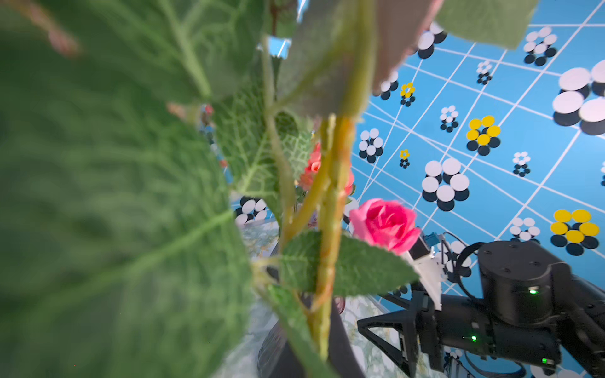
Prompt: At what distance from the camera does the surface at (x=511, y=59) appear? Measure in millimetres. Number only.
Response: 556

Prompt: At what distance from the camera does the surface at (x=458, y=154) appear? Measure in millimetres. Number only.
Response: 630

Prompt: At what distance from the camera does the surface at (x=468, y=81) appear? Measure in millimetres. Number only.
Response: 614

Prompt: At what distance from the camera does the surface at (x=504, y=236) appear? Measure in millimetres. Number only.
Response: 568

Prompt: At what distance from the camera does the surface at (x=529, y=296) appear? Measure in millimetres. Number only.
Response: 201

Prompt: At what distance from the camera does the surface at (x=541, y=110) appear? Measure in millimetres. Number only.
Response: 524

